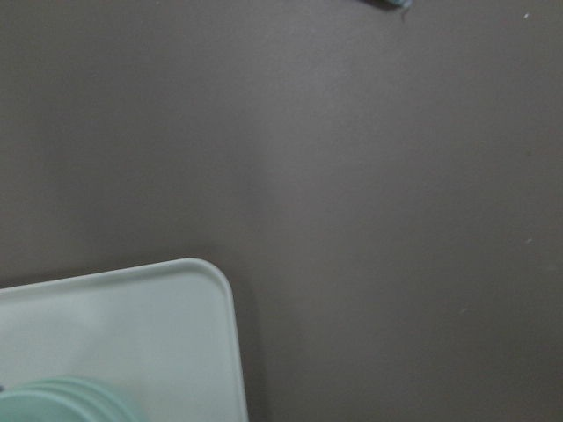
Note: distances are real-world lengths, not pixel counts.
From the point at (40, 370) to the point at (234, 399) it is 154mm.
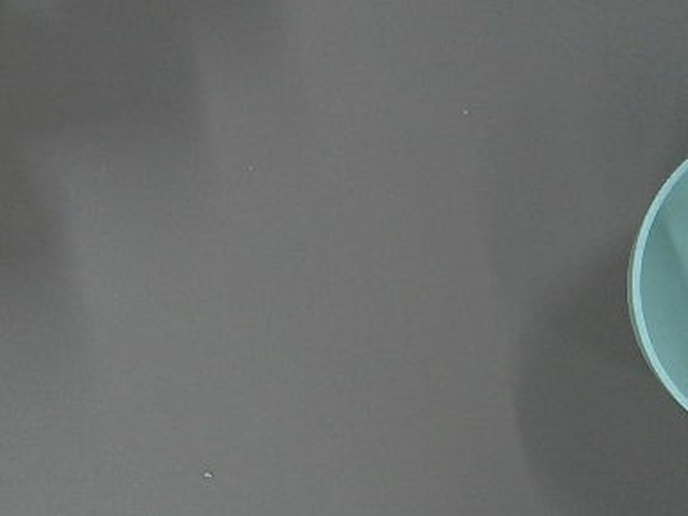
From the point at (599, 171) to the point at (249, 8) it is 181mm.
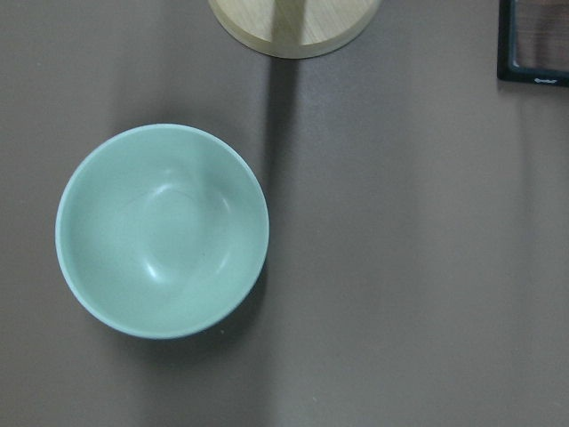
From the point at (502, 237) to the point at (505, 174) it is 50mm.
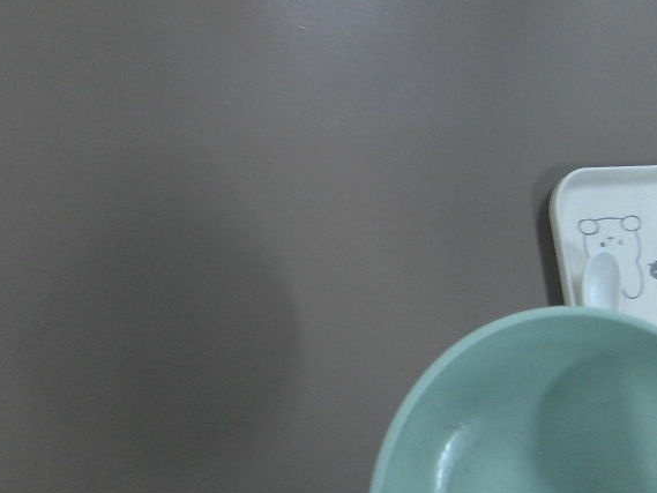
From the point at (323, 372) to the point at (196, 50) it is 211mm.
